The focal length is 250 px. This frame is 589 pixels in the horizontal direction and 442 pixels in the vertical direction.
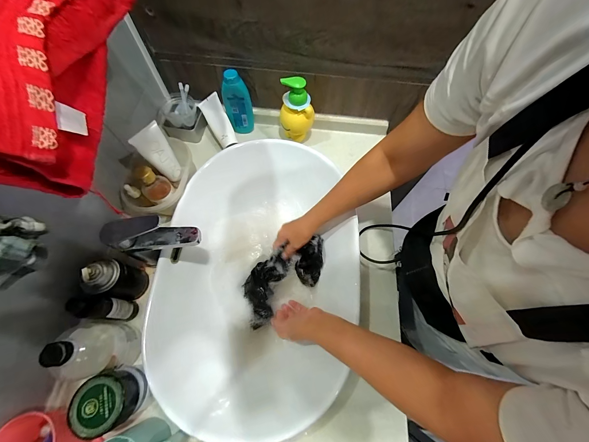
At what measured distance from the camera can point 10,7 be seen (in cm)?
24.1

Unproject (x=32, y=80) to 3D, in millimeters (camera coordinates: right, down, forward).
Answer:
(-236, -127, 225)

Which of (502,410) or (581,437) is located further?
(502,410)

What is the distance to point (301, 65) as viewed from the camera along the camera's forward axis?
0.549 metres

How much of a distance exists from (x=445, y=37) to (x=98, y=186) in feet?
2.407

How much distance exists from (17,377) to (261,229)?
18.72 inches

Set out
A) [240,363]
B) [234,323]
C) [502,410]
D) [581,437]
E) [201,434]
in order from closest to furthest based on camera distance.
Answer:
[581,437], [502,410], [201,434], [240,363], [234,323]

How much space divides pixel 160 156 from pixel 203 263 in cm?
24.5

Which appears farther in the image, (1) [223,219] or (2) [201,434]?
(1) [223,219]

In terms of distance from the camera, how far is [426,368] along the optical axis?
302mm

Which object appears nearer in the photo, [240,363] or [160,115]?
[240,363]

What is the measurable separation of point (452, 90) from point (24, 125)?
1.320 feet

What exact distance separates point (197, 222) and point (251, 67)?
0.380 metres

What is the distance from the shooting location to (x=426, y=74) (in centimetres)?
53.4

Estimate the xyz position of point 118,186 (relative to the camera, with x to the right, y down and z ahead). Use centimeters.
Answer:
(-37.0, -7.2, 52.4)

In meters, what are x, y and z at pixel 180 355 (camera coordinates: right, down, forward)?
(-0.214, 0.253, 0.470)

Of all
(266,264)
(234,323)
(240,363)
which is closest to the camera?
(240,363)

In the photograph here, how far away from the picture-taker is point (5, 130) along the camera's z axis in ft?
0.676

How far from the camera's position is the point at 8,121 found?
0.684 feet

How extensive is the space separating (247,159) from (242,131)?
0.123m

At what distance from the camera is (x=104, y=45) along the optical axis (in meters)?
0.293

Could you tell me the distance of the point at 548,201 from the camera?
192mm

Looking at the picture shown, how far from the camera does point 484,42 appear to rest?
21.4 centimetres
